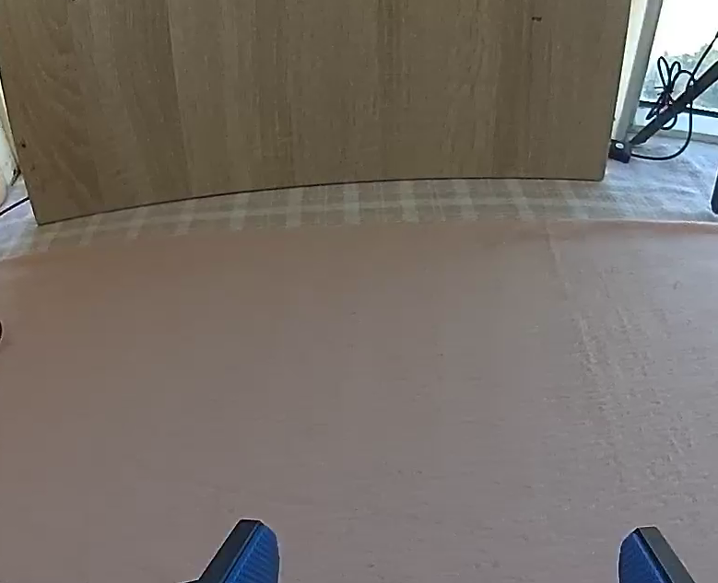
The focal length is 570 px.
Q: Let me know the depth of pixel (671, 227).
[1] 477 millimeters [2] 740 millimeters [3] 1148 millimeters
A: 1
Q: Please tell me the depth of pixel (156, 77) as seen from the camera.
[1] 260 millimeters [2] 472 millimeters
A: 2
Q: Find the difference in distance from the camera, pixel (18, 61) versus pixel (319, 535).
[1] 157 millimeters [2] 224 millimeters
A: 1
